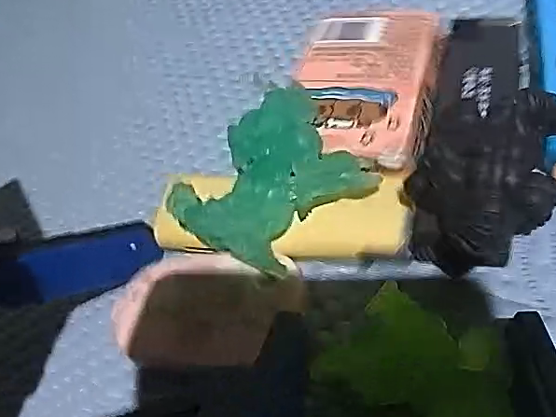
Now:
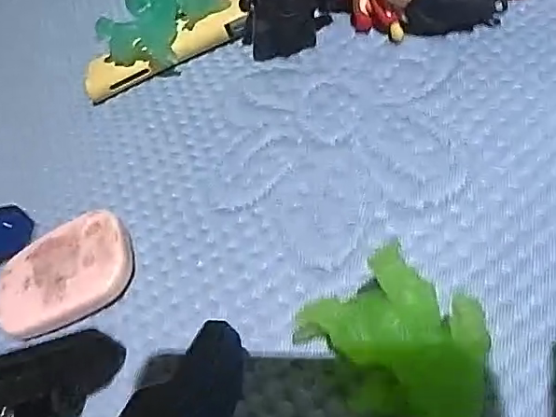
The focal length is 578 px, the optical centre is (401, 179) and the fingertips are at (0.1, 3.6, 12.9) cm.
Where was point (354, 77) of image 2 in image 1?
out of view
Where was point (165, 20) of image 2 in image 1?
[273, 198]
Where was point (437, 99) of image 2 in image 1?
out of view
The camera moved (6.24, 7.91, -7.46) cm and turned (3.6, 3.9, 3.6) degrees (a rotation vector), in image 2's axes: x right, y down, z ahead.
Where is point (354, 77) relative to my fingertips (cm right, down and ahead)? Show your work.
Match in image 1: out of view, so can't triangulate
Depth ≈ 20.0 cm
Right of the camera = (x − centre x) × depth / focal length = (354 − 401) × 20.0 / 578 = -1.6 cm
Down from the camera = (y − centre y) × depth / focal length = (77 − 179) × 20.0 / 578 = -3.5 cm
Offset = (right, down, depth) − fingertips = (-1.6, -3.5, 20.0) − (0.1, 3.6, 12.9) = (-1.7, -7.1, 7.1) cm
Would the fingertips close on that exact spot? no
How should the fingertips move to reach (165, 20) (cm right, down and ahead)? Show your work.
Match in image 1: (273, 198)
Lens distortion: large, but it has little effect on this depth
Corrected for the turn = (273, 198) rotated by (-3.6, -3.9, -3.6) degrees = (233, 245)
Parallax in y = 245 − 20 = 225 px
Pixels from centre = 245 − 179 = 66 px
Depth = (focal length × move down − pixels from centre × move ahead) / parallax = (578 × 7.91 − 66 × (-7.46)) / 225 = (4571.98 − (-492.36)) / 225 = 5064.34 / 225 = 22.5 cm
Right of the camera ≈ -10.0 cm
Down from the camera ≈ -6.8 cm
Offset = (right, down, depth) − fingertips = (-10.0, -6.8, 22.5) − (0.1, 3.6, 12.9) = (-10.1, -10.4, 9.6) cm
Would the fingertips close on that exact spot? no
